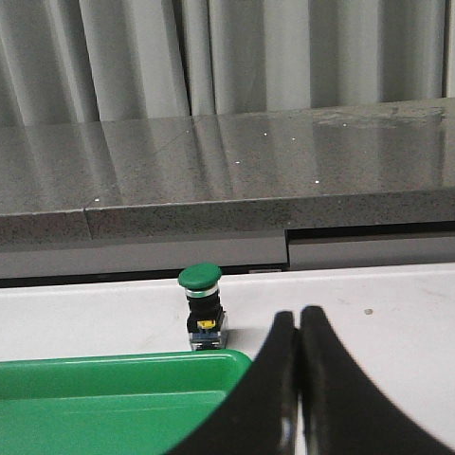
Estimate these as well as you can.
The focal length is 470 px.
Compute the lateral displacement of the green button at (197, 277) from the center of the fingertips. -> From here, 90 mm left.
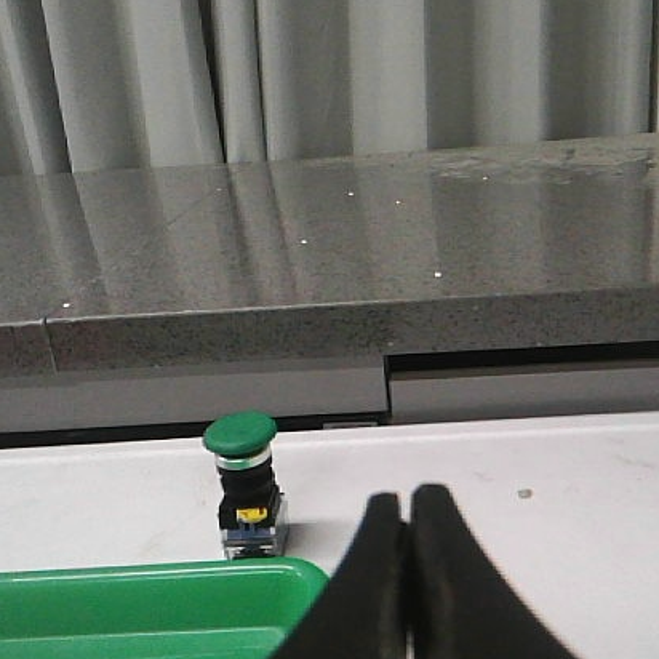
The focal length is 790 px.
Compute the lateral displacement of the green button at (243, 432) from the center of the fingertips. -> From here, 88 mm left.
